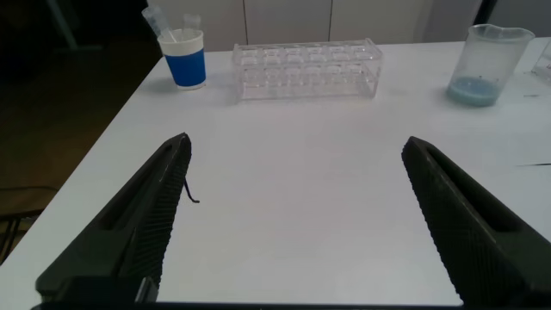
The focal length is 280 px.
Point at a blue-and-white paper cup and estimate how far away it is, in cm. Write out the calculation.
Position in the image: (184, 52)
Edge pixels: (179, 29), (184, 88)
Span in the image = √((184 - 179)² + (88 - 29)²) = 59 px
Actual span ≈ 10.6 cm
Depth = focal length × actual span / span in the image = 280 × 10.6 / 59 = 50.3 cm
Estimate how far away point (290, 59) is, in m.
0.453
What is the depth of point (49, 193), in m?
1.403
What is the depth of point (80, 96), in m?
2.168
